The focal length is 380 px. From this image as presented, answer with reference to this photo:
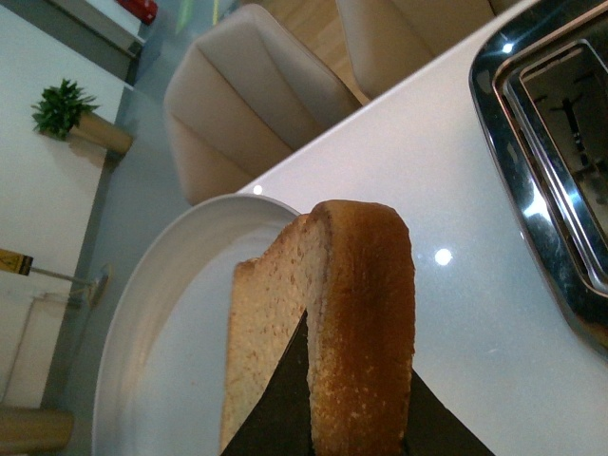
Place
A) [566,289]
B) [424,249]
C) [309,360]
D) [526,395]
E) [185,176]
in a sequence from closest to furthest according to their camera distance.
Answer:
1. [309,360]
2. [566,289]
3. [526,395]
4. [424,249]
5. [185,176]

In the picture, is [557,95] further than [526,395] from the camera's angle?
No

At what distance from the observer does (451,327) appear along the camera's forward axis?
0.40 metres

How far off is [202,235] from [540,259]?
0.617 ft

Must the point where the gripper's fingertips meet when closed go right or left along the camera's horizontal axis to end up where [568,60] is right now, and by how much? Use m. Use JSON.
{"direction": "right", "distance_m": 0.159}

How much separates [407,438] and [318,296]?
0.089 ft

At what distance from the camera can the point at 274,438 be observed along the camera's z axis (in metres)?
0.06

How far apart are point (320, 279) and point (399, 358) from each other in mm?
19

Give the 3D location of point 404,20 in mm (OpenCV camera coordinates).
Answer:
(169, -357, 632)

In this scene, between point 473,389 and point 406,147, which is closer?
point 473,389

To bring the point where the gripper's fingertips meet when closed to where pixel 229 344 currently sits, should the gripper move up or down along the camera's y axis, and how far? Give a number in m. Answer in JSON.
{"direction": "down", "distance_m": 0.030}

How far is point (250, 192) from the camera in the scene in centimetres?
75.6

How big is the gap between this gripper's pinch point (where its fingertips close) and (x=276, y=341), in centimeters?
3.9

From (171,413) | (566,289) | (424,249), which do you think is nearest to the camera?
(566,289)

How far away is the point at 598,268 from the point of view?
18.0cm

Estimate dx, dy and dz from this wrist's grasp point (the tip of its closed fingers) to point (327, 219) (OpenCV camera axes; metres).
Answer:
(-0.003, -0.025, -0.028)

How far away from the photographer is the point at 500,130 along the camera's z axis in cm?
24.0

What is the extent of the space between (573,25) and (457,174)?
242 mm

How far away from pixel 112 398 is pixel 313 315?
0.22 metres

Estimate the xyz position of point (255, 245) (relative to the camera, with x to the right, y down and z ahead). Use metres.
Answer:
(-0.027, 0.007, 0.212)

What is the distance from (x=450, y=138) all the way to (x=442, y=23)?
286 millimetres

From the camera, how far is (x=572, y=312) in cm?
18.0

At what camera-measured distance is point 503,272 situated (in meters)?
0.39

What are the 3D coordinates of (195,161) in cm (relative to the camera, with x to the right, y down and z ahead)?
(-25.2, -16.3, 87.3)

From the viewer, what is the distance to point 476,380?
1.208 ft

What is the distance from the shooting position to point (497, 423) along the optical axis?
1.132ft

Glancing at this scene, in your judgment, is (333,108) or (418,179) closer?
(418,179)
